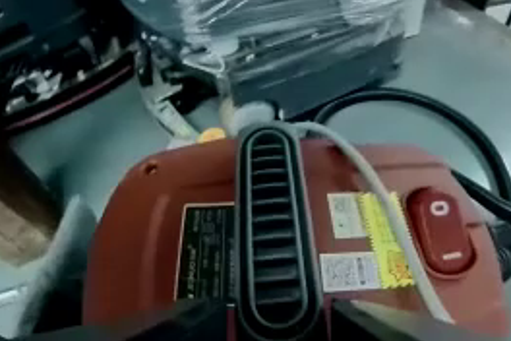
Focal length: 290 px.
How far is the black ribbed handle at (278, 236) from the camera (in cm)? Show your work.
Actual span ≈ 3.0 cm
Opposite edges: (239, 236), (312, 236)
Span in pixels = 312 - 239 = 73 px
Distance = focal length · actual span / span in pixels = 290 · 3.0 / 73 = 11.9 cm
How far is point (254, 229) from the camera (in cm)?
11.7
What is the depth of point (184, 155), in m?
0.164
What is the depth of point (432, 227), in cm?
13.8
